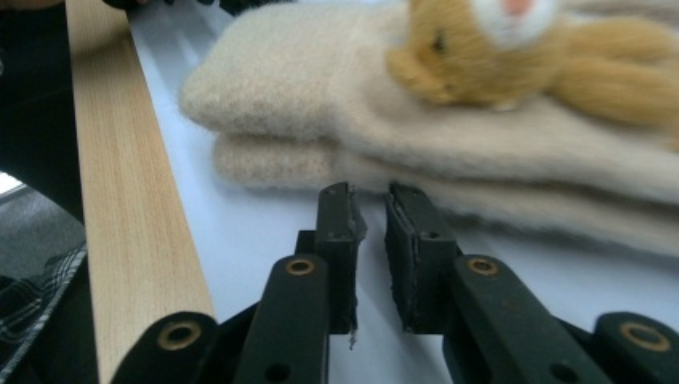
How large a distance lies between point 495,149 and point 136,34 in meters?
0.238

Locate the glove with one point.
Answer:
(337,88)

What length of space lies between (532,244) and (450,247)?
0.055 metres

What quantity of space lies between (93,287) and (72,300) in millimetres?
122

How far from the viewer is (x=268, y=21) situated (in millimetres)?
133

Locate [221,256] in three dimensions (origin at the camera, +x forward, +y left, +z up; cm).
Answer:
(13.4, 4.5, -2.5)

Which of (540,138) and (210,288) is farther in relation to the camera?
(210,288)

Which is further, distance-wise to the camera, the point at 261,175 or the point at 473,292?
the point at 261,175

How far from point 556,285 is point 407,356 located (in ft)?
0.150

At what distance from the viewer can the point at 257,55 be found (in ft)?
0.402

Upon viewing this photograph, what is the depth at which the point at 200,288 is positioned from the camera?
0.128 meters

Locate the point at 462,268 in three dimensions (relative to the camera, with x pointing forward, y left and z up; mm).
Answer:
(68, -24, -15)

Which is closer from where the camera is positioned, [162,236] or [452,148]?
[452,148]

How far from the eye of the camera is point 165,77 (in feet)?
0.647

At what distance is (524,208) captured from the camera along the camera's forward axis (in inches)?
3.95

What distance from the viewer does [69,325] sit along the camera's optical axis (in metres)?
0.214

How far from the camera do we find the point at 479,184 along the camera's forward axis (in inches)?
4.05

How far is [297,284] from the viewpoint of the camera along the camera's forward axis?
64 mm
